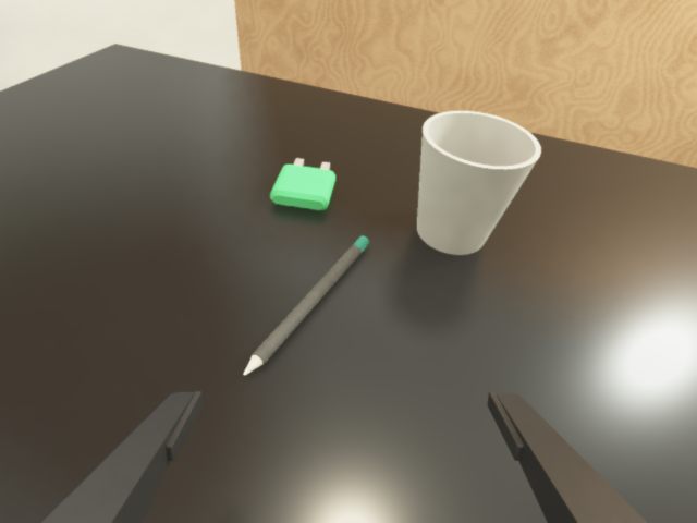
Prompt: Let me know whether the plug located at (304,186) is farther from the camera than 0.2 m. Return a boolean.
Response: true

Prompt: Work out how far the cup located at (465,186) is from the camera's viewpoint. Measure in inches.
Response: 10 in

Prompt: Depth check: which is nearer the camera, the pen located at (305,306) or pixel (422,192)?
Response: the pen located at (305,306)

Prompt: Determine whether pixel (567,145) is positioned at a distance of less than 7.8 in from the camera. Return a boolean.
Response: false

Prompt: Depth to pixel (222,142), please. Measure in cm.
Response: 38 cm

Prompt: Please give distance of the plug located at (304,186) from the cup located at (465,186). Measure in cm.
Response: 12 cm

